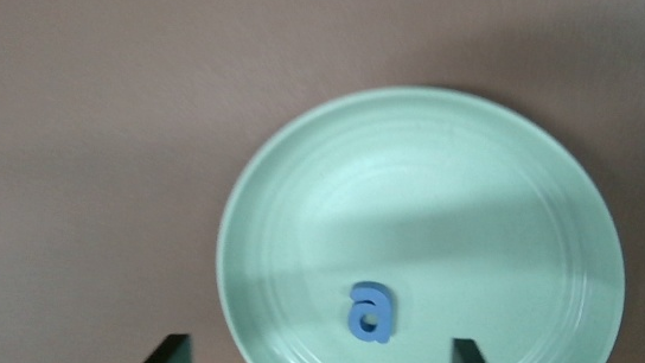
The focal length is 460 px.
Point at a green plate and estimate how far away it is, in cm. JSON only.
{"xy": [427, 192], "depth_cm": 23.6}
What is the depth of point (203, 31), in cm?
24.4
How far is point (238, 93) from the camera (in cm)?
24.8
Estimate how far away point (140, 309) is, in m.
0.295
